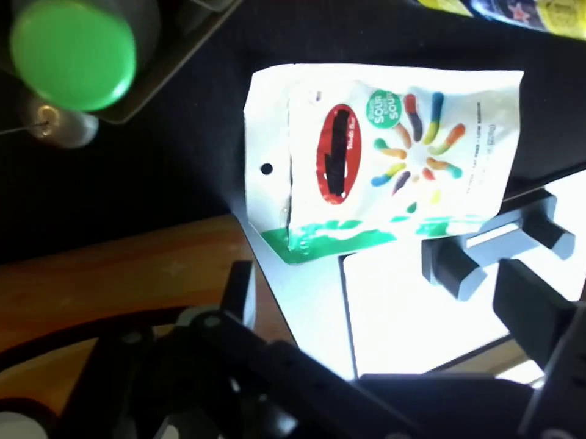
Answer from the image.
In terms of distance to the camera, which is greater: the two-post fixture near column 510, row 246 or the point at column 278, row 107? the two-post fixture near column 510, row 246
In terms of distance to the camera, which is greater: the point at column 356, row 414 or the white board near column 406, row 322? the white board near column 406, row 322
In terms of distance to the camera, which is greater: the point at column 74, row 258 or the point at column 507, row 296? the point at column 74, row 258
